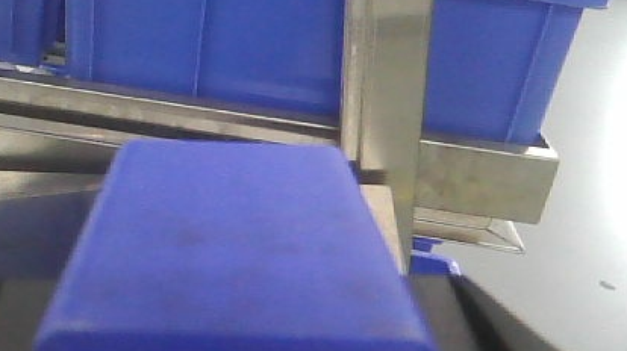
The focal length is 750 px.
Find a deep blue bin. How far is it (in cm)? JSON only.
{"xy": [233, 350], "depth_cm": 7.5}
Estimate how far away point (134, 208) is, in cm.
10.3
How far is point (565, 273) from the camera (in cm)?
172.3
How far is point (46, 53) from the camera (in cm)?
76.1
